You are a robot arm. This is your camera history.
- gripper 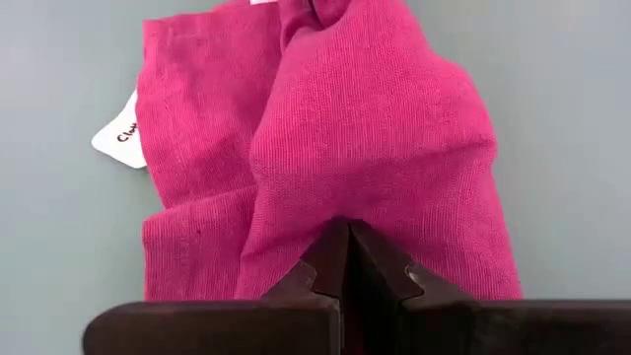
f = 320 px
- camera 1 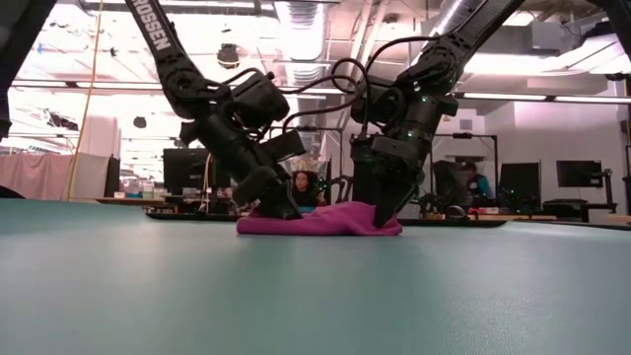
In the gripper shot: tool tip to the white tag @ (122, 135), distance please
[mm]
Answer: 122 millimeters.
